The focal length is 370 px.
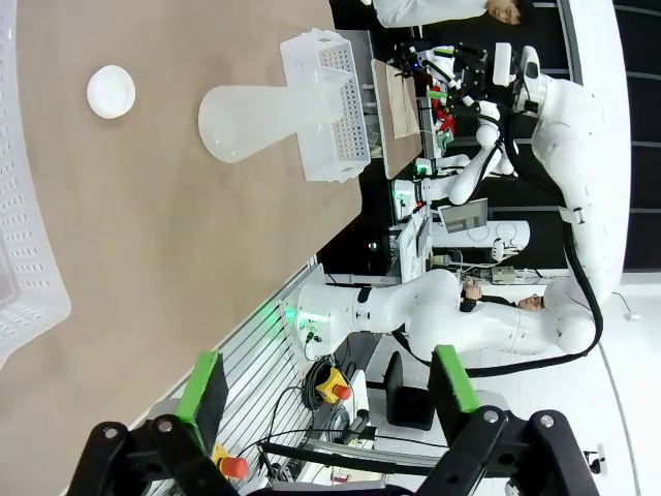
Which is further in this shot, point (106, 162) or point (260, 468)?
point (260, 468)

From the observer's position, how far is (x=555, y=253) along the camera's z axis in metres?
4.682

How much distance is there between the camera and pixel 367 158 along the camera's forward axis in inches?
32.76

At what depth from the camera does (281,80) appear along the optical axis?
0.612m

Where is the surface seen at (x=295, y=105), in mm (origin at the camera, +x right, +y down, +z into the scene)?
(-37, -165, 391)

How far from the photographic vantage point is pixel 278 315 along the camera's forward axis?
0.851m

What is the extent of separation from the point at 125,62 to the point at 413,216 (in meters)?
1.928

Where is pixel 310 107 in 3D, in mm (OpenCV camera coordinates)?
(-21, -161, 388)

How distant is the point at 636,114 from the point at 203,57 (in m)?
5.258

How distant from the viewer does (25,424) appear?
209 mm

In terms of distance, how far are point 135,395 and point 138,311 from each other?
87mm

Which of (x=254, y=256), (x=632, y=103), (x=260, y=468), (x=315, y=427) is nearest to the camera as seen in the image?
(x=254, y=256)

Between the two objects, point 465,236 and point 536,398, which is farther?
point 465,236

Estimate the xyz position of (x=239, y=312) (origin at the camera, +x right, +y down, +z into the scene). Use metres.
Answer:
(-0.124, 0.079, 0.503)

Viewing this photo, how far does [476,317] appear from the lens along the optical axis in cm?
74.9

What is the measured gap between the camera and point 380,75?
1718mm

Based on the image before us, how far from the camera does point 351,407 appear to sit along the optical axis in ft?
3.644

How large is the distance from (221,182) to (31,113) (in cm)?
27.1

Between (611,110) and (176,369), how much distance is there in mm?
5190

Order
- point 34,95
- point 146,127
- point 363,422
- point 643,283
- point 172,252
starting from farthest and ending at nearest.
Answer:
point 643,283, point 363,422, point 172,252, point 146,127, point 34,95

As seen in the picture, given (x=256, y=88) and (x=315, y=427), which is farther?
(x=315, y=427)

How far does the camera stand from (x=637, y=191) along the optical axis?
3.701 meters

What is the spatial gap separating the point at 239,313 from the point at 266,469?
17.78 inches
